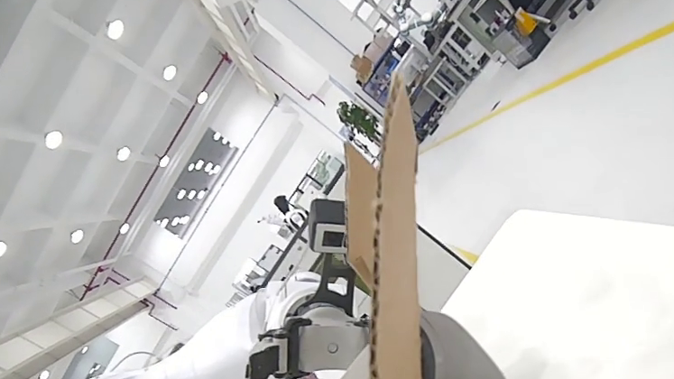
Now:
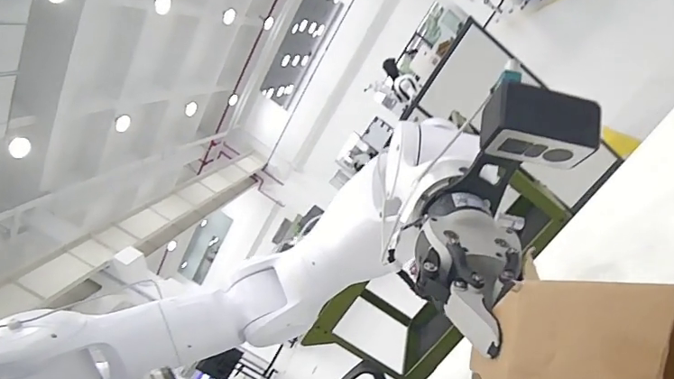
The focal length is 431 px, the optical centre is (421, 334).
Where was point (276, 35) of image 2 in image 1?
[172, 172]
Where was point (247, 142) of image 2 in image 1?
[138, 268]
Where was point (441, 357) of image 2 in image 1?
out of view
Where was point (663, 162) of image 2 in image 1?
[488, 280]
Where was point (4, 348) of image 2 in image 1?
out of view
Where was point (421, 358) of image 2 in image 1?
out of view
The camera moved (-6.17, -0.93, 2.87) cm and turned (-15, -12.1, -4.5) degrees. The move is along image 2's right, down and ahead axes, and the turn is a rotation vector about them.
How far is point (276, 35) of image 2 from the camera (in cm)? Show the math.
Match in image 1: (172, 172)
Lens distortion: too large to triangulate
Estimated depth ≈ 569.6 cm
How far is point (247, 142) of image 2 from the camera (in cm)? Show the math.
Match in image 1: (138, 268)
Lens distortion: too large to triangulate
Estimated depth ≈ 618.0 cm
